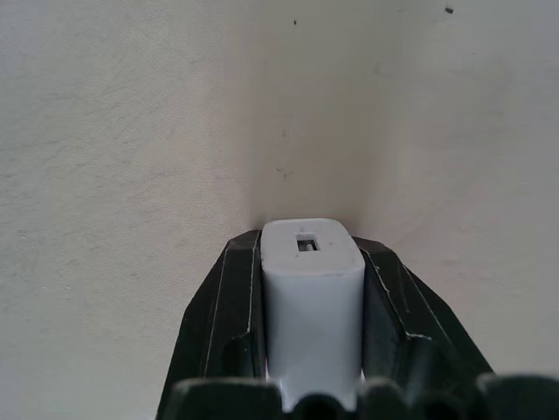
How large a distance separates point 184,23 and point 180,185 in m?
0.041

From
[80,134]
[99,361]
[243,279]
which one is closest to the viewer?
[243,279]

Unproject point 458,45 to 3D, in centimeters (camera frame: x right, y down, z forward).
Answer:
(4.6, -4.1, 8.5)

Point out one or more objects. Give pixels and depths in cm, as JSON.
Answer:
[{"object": "white charger", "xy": [311, 297], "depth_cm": 7.3}]

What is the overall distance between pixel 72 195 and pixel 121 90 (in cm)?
3.4

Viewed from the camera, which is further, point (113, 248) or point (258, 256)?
point (113, 248)

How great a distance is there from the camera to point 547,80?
8.9 centimetres

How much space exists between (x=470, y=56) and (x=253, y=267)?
2.97 inches

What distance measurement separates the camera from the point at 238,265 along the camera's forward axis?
0.076m

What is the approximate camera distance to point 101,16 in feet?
0.274

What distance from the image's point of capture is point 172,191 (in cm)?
9.8

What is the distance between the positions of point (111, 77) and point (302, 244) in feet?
0.213

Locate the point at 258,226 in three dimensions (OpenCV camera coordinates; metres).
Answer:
(-0.005, 0.005, 0.102)

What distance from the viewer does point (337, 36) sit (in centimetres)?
8.4

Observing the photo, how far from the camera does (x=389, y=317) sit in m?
0.064

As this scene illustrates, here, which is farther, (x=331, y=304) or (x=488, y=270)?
(x=488, y=270)

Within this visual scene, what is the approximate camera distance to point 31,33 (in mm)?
85

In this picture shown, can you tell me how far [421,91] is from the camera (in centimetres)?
8.8
